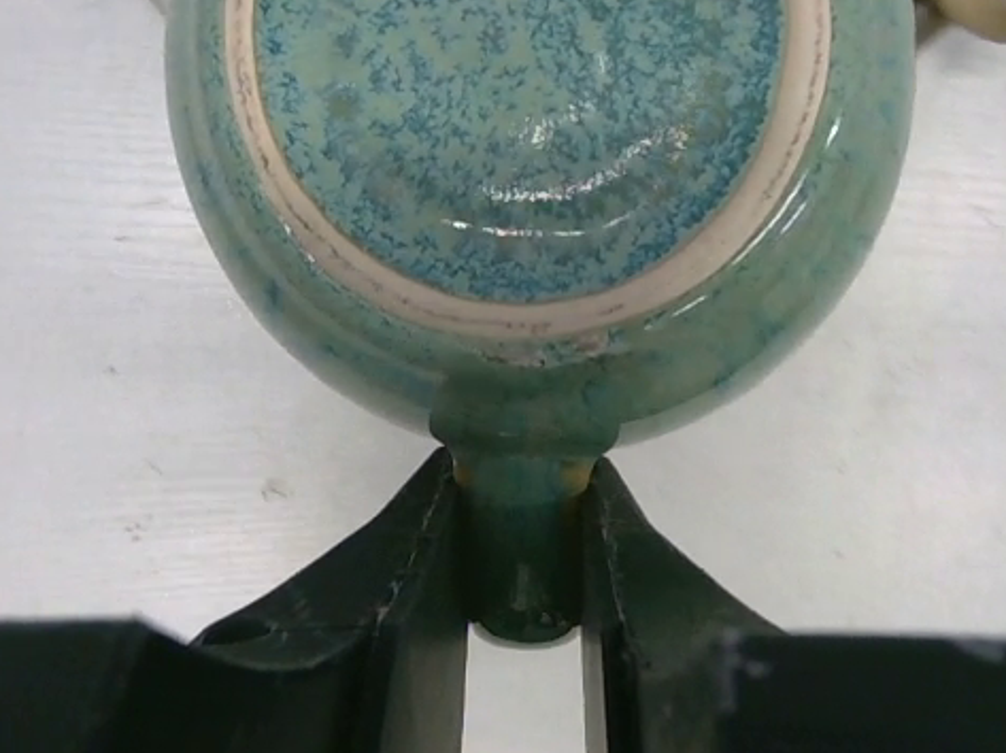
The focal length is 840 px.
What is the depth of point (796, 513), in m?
0.271
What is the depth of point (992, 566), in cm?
28.8
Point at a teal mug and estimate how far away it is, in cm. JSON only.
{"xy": [543, 128], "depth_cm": 10.3}
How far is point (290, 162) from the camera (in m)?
0.102
